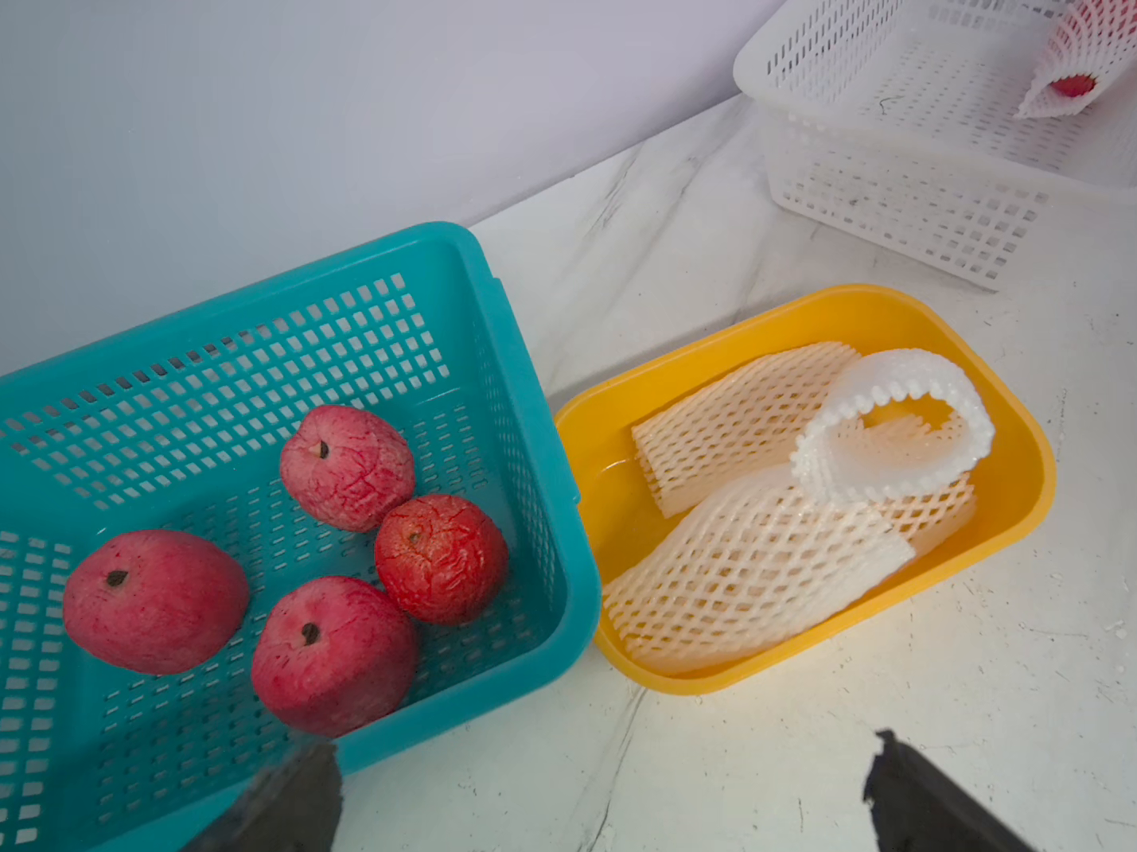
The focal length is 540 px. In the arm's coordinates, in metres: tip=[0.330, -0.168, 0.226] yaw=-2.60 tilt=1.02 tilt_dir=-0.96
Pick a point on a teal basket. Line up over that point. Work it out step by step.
Teal basket: at (49, 767)
Where the gripper would land: (660, 804)
Offset right in the picture: about -0.334 m
Offset up in the picture: about 0.017 m
Picture right, in the arm's axes = (cos(yaw), sin(yaw)) = (cos(-2.60), sin(-2.60)) = (-0.857, -0.516)
Picture up, in the arm's axes = (-sin(yaw), cos(yaw)) = (0.516, -0.857)
Move = offset right * picture right + offset up * picture up = -0.334 * (-0.857, -0.516) + 0.017 * (0.516, -0.857) = (0.295, 0.158) m
Goal = tip + move = (0.330, -0.168) + (0.295, 0.158) = (0.625, -0.010) m
Distance to move = sqrt(0.295^2 + 0.158^2) = 0.335 m
Lined up to begin with (within 0.02 m)? 0.335 >= 0.02, so no
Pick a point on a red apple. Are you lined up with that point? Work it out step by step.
Red apple: at (156, 594)
Where the gripper would land: (660, 804)
Offset right in the picture: about -0.252 m
Offset up in the picture: about 0.086 m
Picture right, in the arm's axes = (cos(yaw), sin(yaw)) = (cos(-2.60), sin(-2.60)) = (-0.857, -0.516)
Picture up, in the arm's axes = (-sin(yaw), cos(yaw)) = (0.516, -0.857)
Move = offset right * picture right + offset up * picture up = -0.252 * (-0.857, -0.516) + 0.086 * (0.516, -0.857) = (0.260, 0.056) m
Goal = tip + move = (0.330, -0.168) + (0.260, 0.056) = (0.590, -0.112) m
Distance to move = sqrt(0.260^2 + 0.056^2) = 0.266 m
Lined up (within 0.02 m)? 0.266 >= 0.02, so no
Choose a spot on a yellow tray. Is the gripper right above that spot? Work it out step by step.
Yellow tray: at (866, 316)
Where the gripper would land: (660, 804)
Offset right in the picture: about 0.138 m
Offset up in the picture: about 0.238 m
Picture right, in the arm's axes = (cos(yaw), sin(yaw)) = (cos(-2.60), sin(-2.60)) = (-0.857, -0.516)
Picture up, in the arm's axes = (-sin(yaw), cos(yaw)) = (0.516, -0.857)
Move = offset right * picture right + offset up * picture up = 0.138 * (-0.857, -0.516) + 0.238 * (0.516, -0.857) = (0.005, -0.275) m
Goal = tip + move = (0.330, -0.168) + (0.005, -0.275) = (0.335, -0.443) m
Distance to move = sqrt(0.005^2 + (-0.275)^2) = 0.275 m
Lined up (within 0.02 m)? 0.275 >= 0.02, so no
